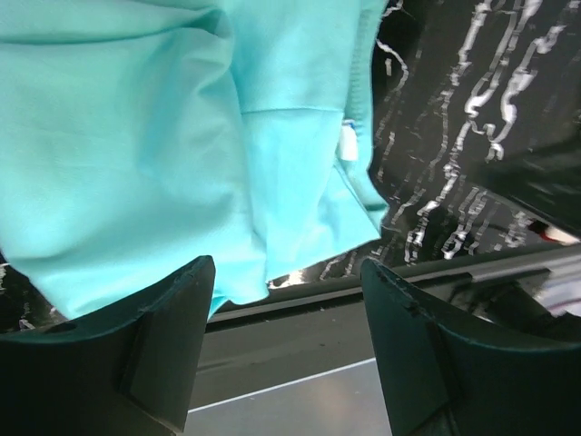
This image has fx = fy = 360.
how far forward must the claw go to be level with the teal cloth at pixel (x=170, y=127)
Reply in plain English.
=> Along where the gripper points, the separation between its tips and the teal cloth is 6.5 cm.
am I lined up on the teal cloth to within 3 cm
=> no
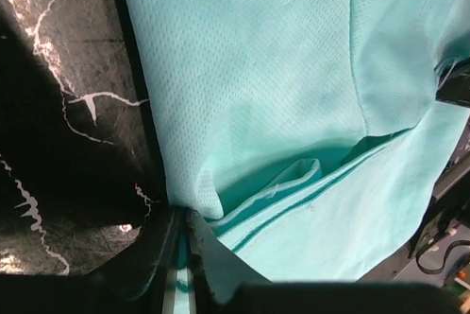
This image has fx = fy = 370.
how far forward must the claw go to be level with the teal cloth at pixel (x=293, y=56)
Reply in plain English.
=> Along where the gripper points, the separation between its tips and the teal cloth is 3.4 cm.
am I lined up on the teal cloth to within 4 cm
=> no
